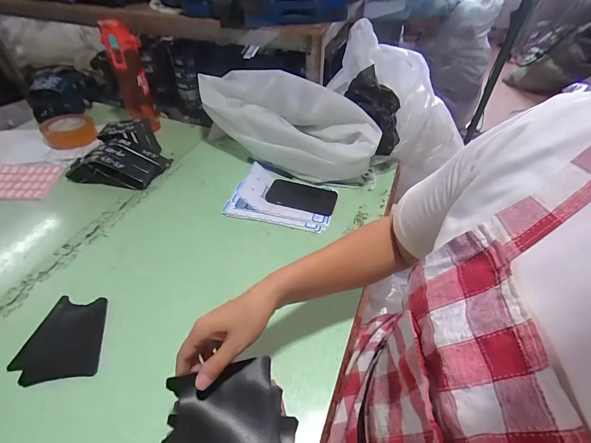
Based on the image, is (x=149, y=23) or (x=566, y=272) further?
(x=149, y=23)

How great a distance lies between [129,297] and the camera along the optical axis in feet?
1.69

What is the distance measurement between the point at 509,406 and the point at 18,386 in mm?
559

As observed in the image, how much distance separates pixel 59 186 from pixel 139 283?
1.242 feet

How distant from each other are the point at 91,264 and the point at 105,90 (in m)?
0.86

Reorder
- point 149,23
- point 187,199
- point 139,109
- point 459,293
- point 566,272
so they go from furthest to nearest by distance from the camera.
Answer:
point 139,109, point 149,23, point 187,199, point 459,293, point 566,272

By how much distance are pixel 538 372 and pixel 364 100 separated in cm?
65.3

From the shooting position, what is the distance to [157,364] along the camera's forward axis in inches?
17.68

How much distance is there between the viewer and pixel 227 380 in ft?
1.19

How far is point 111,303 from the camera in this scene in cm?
51.0

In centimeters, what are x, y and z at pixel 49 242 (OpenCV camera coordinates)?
(-46.7, 3.9, 60.2)

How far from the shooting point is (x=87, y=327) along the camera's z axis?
0.48 m

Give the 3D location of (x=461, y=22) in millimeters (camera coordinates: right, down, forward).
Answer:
(906, -1086, 1733)

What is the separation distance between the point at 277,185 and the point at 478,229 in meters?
0.52

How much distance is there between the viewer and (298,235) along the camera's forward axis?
619 millimetres

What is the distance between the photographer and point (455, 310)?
8.77 inches

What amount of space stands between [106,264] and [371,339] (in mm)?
470

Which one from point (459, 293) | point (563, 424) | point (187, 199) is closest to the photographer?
point (563, 424)

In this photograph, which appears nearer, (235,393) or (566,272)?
(566,272)

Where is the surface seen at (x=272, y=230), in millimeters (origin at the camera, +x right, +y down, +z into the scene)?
(-46, 19, 622)

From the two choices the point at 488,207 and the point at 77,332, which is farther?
the point at 77,332

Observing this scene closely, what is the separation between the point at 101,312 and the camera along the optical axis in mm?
501

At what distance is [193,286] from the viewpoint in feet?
1.76
